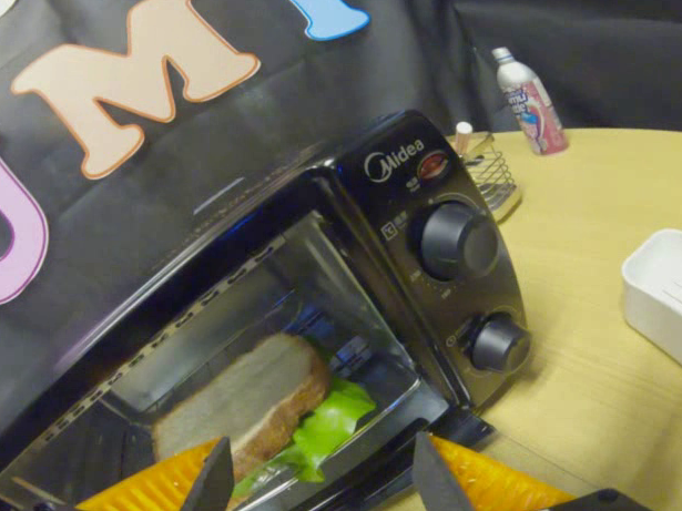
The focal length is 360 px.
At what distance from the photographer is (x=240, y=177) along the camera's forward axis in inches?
23.80

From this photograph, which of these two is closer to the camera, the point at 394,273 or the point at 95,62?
the point at 394,273

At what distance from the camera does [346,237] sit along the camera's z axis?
125 mm

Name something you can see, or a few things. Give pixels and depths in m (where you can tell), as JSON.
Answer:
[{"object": "small wire basket", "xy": [490, 174]}, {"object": "light wooden table", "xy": [604, 407], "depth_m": 0.143}, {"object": "bottle", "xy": [530, 102], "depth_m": 0.424}, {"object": "glass door", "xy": [272, 329]}, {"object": "black toaster oven", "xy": [383, 218], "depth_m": 0.124}]

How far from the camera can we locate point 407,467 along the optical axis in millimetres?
147

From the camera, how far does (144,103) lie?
1.632ft

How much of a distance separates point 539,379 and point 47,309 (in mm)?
708

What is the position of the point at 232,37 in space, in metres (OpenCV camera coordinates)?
(-0.191, -0.478, 0.539)

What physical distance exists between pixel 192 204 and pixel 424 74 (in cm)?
59.9

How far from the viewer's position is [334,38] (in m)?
0.629

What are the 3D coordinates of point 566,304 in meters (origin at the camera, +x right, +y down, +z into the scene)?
(0.164, 0.035, 0.227)

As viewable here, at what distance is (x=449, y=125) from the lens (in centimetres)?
78.1

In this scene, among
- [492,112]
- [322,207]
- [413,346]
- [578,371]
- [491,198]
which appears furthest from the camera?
[492,112]

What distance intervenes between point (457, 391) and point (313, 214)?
0.116 meters

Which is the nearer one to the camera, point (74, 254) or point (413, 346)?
point (413, 346)

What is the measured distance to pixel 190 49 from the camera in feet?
1.671

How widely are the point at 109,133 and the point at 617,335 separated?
694mm

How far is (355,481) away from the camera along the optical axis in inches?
5.69
